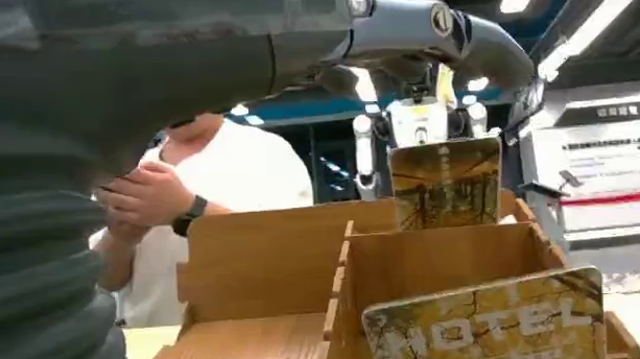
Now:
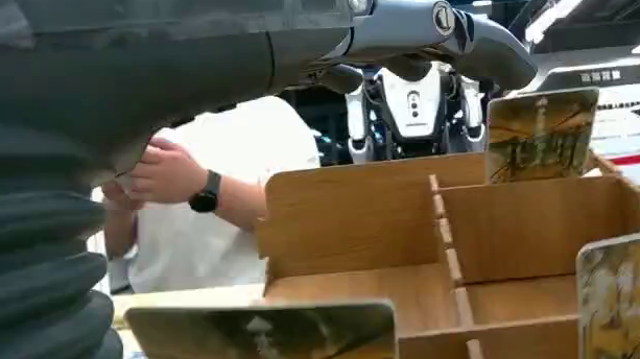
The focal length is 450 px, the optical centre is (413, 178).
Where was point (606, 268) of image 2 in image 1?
[394, 331]
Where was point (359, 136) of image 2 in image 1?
[367, 171]
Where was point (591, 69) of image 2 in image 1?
[607, 104]
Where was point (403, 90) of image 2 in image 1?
[411, 126]
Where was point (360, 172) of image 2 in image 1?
[284, 216]
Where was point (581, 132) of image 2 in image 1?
[489, 179]
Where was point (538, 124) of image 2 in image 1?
[443, 172]
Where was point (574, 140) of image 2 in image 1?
[484, 187]
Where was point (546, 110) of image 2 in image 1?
[449, 158]
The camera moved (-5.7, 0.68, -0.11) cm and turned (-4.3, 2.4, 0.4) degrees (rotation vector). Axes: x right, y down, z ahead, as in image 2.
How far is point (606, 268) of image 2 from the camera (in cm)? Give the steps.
In image 1: (394, 331)
Lens distortion: small
With the camera's turn undone = (394, 331) rotated by (4.3, -2.4, -0.4) degrees = (377, 295)
Disparity in x = 377 - 606 = -229 px
Pixels from centre = 377 - 413 = -36 px
Depth = (focal length · move right - pixels from centre · move ahead) / disparity = (450 · (-5.7) - (-36) · (-0.11)) / (-229) = (-2565 - 3.96) / (-229) = -2568.96 / (-229) = 11.2 cm
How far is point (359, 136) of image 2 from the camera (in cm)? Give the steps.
In image 1: (367, 171)
Lens distortion: small
With the camera's turn undone = (367, 171) rotated by (4.3, -2.4, -0.4) degrees = (347, 137)
Disparity in x = 347 - 359 = -12 px
Pixels from centre = 347 - 413 = -66 px
Depth = (focal length · move right - pixels from centre · move ahead) / disparity = (450 · (-5.7) - (-66) · (-0.11)) / (-12) = (-2565 - 7.26) / (-12) = -2572.26 / (-12) = 214.4 cm
